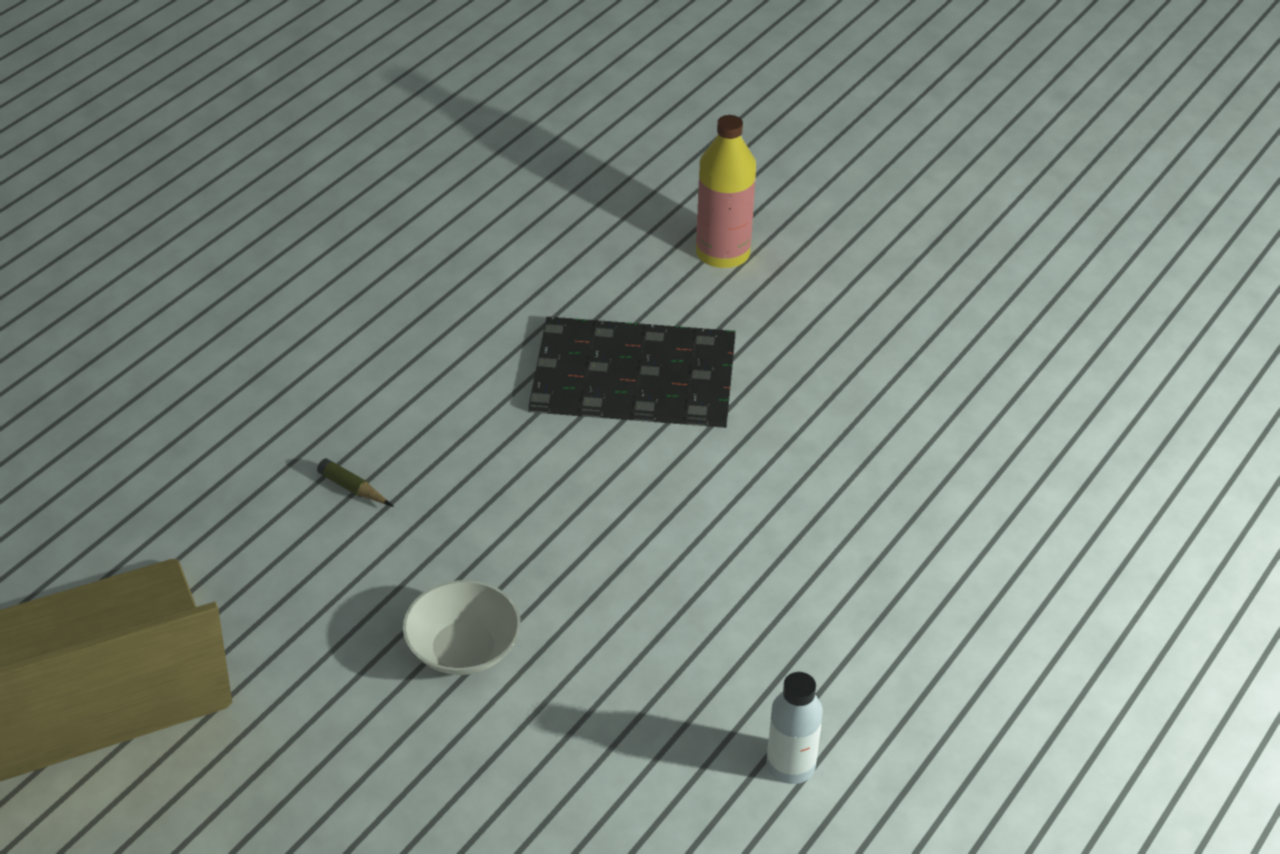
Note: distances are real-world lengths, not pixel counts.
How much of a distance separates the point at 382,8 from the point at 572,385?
33.24 inches

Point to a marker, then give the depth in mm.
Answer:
[349,481], 2162 mm

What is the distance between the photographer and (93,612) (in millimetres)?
2031

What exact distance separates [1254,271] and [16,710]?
1.538m

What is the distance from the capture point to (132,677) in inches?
72.45

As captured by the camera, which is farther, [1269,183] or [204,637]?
[1269,183]

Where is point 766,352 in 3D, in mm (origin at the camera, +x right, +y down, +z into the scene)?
(148, -87, 2346)

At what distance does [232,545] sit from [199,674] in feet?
0.834

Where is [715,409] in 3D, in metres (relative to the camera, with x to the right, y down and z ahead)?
(0.085, -0.020, 2.259)

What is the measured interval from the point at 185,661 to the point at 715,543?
1.892 ft

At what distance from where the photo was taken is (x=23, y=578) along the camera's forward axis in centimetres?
207.8

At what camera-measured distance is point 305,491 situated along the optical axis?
7.131ft

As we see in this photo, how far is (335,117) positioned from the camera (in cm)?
266.7

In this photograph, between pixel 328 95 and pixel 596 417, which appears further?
pixel 328 95

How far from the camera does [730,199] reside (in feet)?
7.812

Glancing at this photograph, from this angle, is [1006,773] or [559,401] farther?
[559,401]

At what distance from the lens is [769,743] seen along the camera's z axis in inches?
74.58

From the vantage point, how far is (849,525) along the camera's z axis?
2149mm
